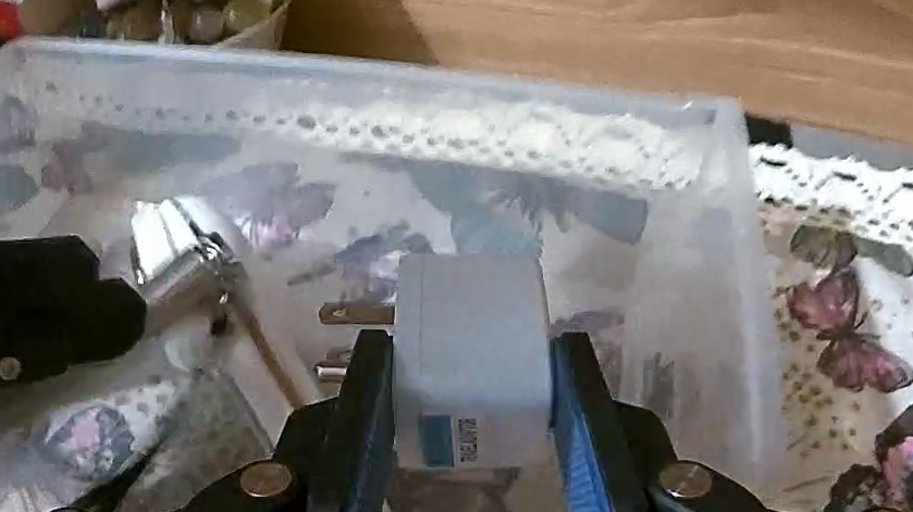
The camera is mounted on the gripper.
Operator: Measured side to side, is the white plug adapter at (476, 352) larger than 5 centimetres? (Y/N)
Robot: N
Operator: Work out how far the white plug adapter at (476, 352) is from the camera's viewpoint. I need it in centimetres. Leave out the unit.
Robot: 11.5
